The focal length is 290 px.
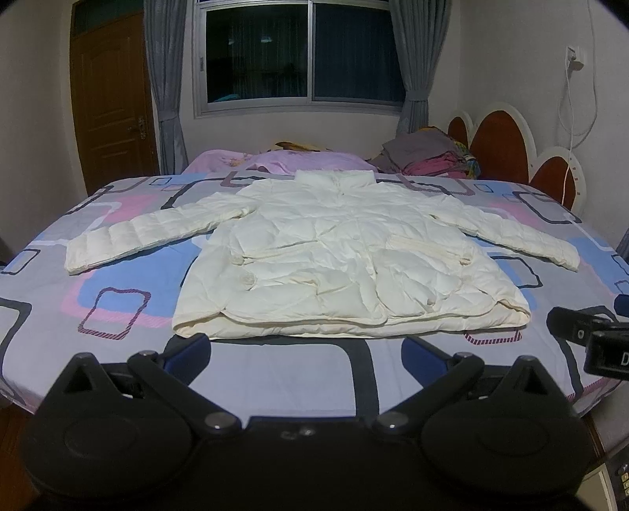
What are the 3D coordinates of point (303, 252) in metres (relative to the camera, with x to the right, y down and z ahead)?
(-0.018, -0.026, 0.496)

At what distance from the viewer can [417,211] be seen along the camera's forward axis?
2.130 feet

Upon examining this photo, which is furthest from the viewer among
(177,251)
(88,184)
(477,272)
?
(88,184)

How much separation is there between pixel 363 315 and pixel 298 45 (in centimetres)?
223.3

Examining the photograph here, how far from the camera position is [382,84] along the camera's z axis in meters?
1.927

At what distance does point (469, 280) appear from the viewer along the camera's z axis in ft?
1.401

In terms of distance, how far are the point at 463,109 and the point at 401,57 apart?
2.121ft

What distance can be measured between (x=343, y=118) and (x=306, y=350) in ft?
6.987

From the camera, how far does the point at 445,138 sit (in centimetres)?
171.7

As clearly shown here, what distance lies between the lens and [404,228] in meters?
0.546

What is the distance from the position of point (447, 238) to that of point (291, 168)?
669 mm

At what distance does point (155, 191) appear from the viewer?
2.609ft

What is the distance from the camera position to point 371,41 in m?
1.726

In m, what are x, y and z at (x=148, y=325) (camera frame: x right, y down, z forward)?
(-0.236, 0.082, 0.362)

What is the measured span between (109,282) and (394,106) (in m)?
2.301

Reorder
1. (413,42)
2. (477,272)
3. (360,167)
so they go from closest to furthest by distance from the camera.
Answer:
(477,272) → (360,167) → (413,42)

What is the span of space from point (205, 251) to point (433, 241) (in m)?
0.419

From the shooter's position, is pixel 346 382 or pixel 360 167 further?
pixel 360 167

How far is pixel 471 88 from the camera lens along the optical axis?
1.697 metres

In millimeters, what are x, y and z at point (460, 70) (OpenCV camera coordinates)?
(1209, -1631, 1773)

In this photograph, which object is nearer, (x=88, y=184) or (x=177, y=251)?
(x=177, y=251)

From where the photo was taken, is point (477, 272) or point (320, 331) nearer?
point (320, 331)

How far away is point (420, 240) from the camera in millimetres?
526
